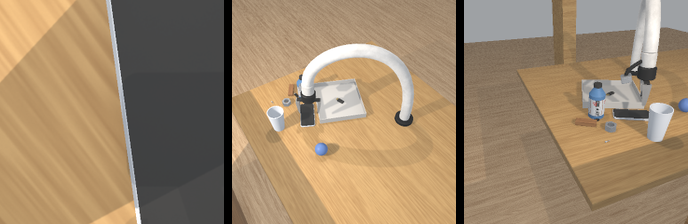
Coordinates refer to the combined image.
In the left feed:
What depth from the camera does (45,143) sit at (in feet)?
0.527

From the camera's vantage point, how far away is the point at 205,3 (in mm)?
125

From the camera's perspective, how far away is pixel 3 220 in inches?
6.87

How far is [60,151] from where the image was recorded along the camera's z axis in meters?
0.160

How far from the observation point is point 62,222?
17.0 centimetres

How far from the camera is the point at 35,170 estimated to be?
0.541 feet

